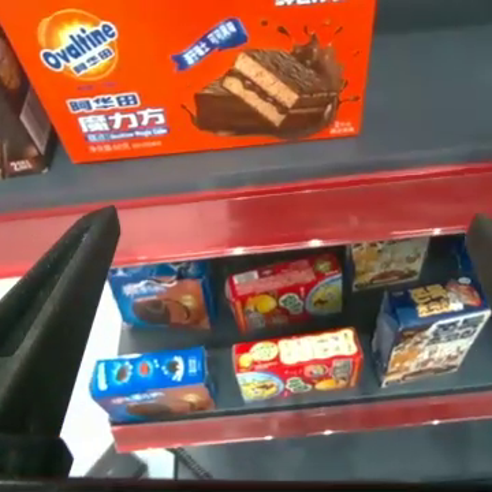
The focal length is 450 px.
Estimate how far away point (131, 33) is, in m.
0.20
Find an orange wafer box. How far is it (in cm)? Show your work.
Pixel: (202, 69)
Edges: (32, 81), (365, 81)
Size in pixels = 365 - 32 = 333 px
True size ≈ 16.4 cm
Distance = focal length · true size / size in pixels = 450 · 16.4 / 333 = 22.2 cm
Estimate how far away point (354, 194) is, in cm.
24.0
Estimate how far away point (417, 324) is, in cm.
43.6
